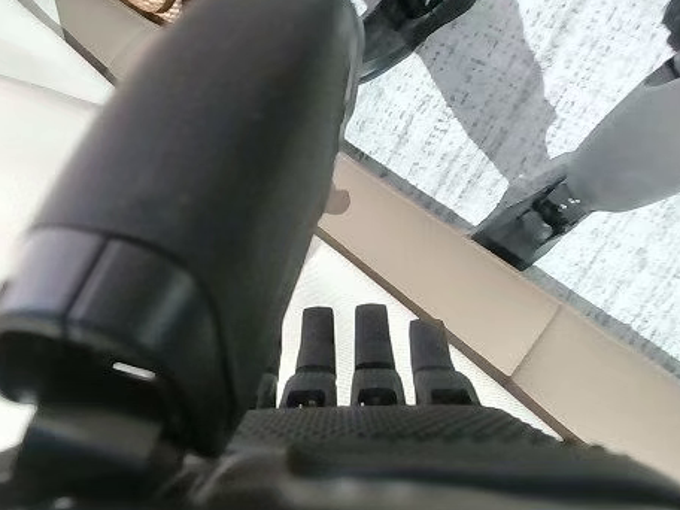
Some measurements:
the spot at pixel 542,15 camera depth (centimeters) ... 56.9
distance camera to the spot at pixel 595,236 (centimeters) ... 54.9
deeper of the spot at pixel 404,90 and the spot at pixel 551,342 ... spot at pixel 404,90
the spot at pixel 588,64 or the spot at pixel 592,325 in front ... spot at pixel 592,325
